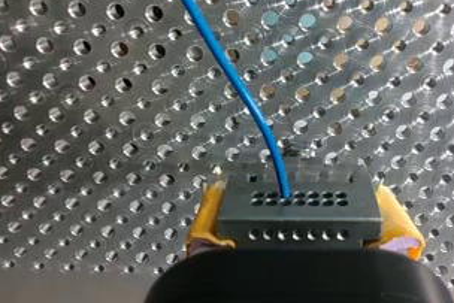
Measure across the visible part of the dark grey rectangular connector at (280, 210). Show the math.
Physical size ~ 4.0 cm
Edges: (220, 210), (378, 210)
Size in the image = 378 - 220 = 158 px
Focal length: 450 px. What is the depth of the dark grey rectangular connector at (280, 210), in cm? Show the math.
Depth = focal length * physical size / size in the image = 450 * 4.0 / 158 = 11.4 cm
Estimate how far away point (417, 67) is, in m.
0.250
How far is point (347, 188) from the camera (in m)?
0.123
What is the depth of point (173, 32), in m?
0.245
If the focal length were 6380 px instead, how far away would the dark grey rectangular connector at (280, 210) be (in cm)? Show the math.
Depth = focal length * physical size / size in the image = 6380 * 4.0 / 158 = 161.5 cm
